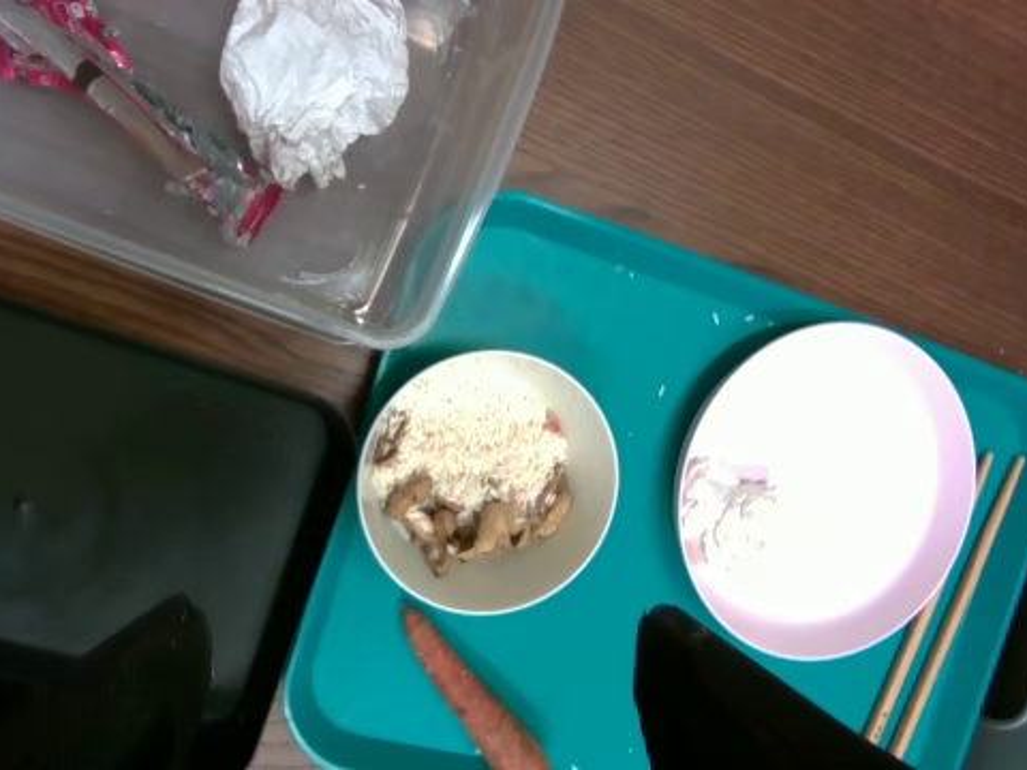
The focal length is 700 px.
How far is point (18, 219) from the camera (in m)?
0.215
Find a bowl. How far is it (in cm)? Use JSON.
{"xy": [506, 580], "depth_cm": 32.9}
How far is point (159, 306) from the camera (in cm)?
31.9
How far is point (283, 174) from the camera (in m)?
0.279
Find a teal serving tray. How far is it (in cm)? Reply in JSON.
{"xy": [578, 291], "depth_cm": 35.5}
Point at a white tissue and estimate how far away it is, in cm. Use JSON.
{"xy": [317, 52], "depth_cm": 28.0}
